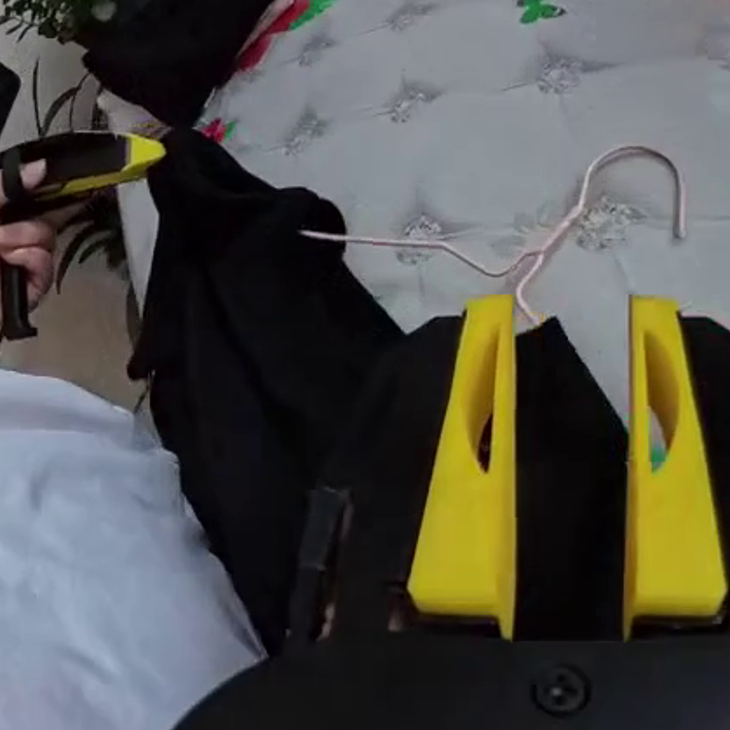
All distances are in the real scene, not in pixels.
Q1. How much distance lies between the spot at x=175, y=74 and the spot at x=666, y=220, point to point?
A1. That's roughly 23.3 in.

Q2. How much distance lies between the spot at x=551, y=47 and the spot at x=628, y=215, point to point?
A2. That's roughly 6.1 in.

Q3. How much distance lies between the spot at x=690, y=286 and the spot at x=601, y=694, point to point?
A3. That's roughly 8.3 in.

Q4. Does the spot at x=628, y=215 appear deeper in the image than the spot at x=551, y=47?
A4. no

